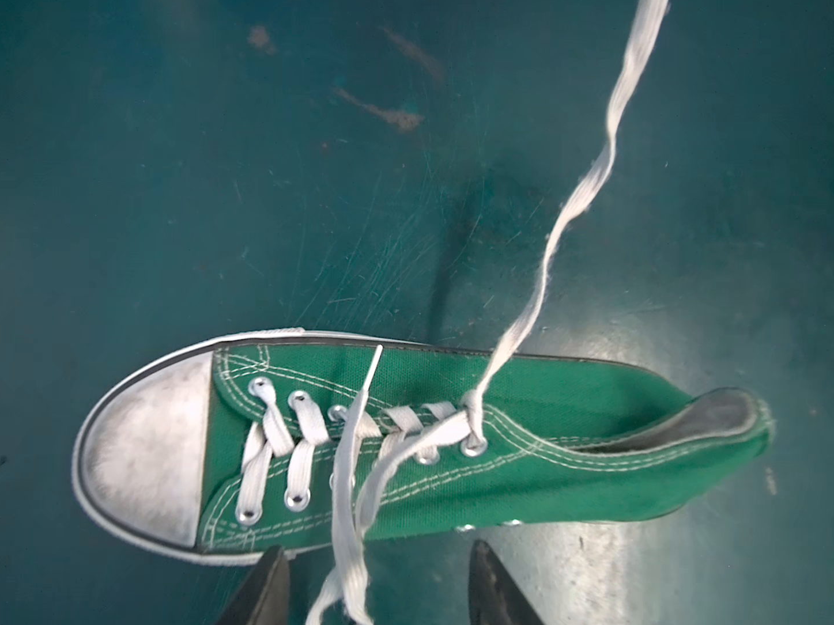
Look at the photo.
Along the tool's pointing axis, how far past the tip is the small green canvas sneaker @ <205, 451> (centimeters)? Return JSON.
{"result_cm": 5.2}
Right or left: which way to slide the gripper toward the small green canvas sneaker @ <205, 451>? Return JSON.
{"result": "left"}
